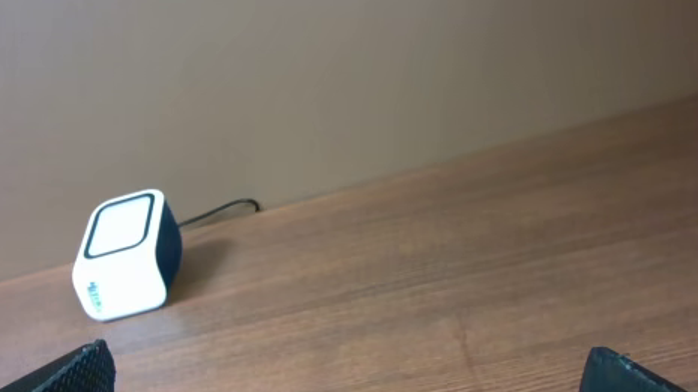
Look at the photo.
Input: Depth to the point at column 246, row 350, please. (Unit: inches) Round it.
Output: It's about 16 inches away.
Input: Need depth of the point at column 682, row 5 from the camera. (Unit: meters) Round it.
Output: Roughly 0.56 meters.
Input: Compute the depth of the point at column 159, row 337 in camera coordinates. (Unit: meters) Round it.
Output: The camera is 0.45 meters from the point at column 159, row 337.
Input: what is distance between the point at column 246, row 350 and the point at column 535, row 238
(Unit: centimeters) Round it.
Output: 27 centimeters or so.
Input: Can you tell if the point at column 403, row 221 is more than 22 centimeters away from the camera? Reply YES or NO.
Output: YES.
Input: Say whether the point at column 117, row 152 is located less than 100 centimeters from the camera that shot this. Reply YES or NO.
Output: YES.
